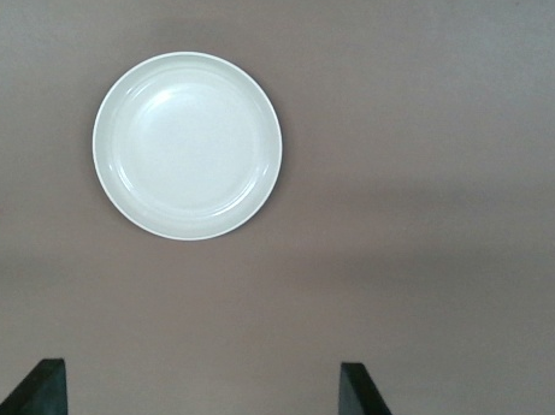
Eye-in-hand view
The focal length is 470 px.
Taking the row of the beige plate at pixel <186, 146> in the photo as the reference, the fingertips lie below it.
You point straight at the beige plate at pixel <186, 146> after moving 4.2 centimeters left and 8.1 centimeters up.
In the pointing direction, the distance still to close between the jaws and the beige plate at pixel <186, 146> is 35.7 centimeters.
